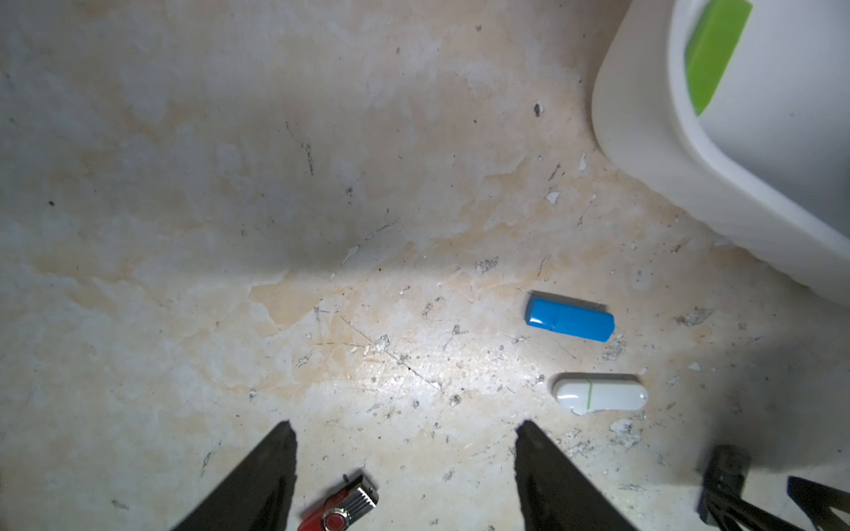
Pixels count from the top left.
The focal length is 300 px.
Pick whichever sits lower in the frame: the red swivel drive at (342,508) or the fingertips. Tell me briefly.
In the frame, the red swivel drive at (342,508) appears lower than the fingertips.
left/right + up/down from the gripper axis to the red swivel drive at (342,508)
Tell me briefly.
Shift 47 mm left and 125 mm down.
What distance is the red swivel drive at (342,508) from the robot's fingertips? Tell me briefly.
My estimate: 139 mm.
